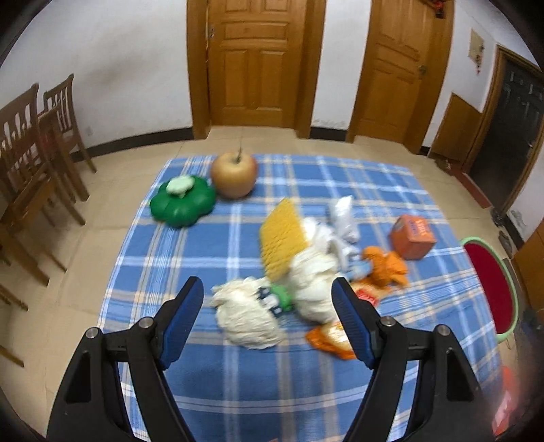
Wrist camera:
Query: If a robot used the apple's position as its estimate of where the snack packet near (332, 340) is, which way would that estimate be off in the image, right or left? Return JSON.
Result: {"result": "left"}
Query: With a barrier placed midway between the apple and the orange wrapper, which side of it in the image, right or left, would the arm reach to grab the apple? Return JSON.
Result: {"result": "left"}
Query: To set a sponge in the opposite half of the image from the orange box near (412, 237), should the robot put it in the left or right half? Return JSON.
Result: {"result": "left"}
